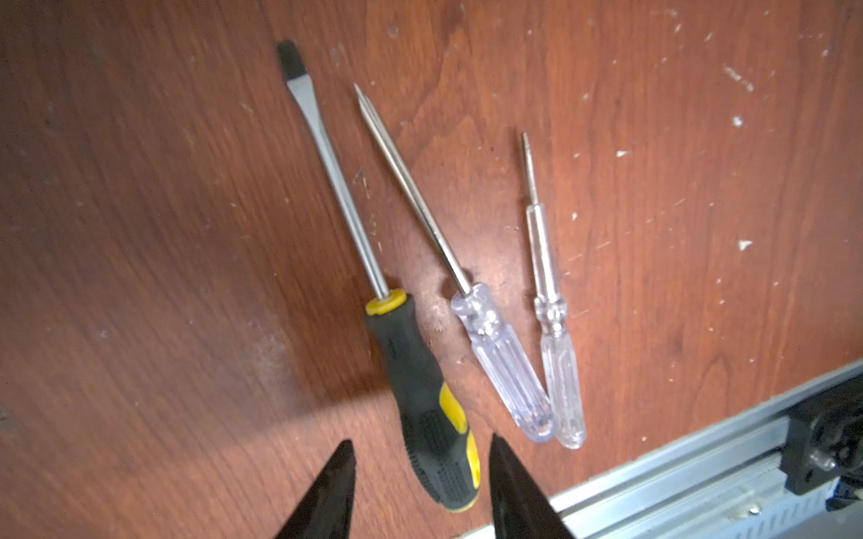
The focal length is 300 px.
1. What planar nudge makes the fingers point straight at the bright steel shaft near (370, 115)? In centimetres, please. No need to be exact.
2 left, then 9 up
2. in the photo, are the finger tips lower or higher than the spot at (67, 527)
higher
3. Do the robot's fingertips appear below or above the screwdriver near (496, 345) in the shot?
below
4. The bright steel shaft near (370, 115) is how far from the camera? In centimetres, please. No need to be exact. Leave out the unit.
9
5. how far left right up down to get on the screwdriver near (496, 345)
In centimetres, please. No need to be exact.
3 right, then 1 up
